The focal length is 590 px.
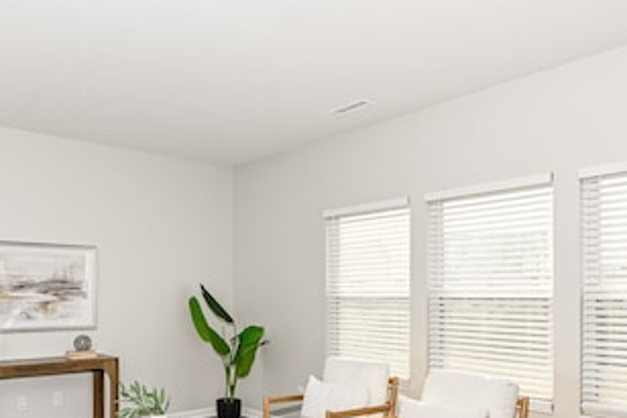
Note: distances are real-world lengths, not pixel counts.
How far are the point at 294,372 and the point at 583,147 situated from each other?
307 cm

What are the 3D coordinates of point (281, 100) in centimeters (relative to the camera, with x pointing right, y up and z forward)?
(-26, 75, 442)

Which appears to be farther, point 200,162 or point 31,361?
point 200,162

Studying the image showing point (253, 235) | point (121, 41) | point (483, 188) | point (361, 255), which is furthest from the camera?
point (253, 235)

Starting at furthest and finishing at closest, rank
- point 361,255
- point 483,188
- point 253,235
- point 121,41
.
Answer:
1. point 253,235
2. point 361,255
3. point 483,188
4. point 121,41

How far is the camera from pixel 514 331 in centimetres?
401

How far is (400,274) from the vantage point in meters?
4.73

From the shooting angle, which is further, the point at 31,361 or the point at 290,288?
the point at 290,288

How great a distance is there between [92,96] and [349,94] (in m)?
1.81

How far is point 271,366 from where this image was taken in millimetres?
5766

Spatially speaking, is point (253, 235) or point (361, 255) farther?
point (253, 235)

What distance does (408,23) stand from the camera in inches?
131

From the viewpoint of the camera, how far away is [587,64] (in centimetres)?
389

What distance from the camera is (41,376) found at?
4411mm

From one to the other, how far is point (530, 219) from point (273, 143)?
244 centimetres

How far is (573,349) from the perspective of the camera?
12.2 feet

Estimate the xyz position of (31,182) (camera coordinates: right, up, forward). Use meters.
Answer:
(-2.46, 0.23, 4.90)

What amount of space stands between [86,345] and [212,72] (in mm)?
2671

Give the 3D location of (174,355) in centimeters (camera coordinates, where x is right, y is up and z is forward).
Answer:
(-143, -149, 570)

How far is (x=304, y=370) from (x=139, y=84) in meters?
2.94

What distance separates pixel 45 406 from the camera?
470 cm

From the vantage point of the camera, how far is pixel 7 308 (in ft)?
15.0

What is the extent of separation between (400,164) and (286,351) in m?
2.11
